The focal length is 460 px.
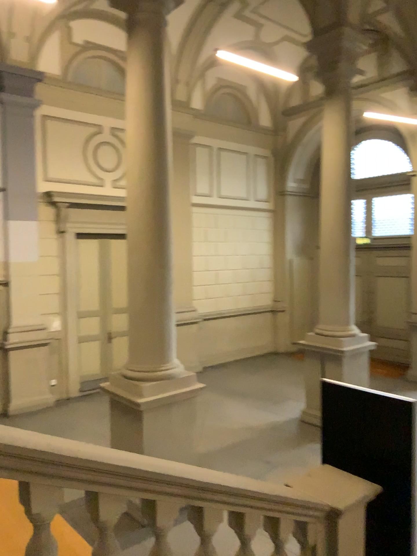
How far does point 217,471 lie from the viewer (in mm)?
2391

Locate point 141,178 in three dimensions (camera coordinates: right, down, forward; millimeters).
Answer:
(-732, -1055, 4988)

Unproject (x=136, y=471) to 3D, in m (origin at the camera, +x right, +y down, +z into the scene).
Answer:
(-0.30, 0.80, 1.91)

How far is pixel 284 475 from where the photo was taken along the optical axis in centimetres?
322

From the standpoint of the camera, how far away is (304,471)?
3.27 metres

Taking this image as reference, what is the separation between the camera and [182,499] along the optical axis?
2.12m

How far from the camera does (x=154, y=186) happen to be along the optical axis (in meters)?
4.98

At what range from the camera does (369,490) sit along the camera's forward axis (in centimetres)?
299

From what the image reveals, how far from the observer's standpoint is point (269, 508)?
2455 millimetres

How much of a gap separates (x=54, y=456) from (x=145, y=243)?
342cm

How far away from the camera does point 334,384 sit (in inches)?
137

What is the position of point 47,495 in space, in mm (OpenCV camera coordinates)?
(-603, 816, 1733)

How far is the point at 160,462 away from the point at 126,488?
19 centimetres

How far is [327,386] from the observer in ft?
11.6
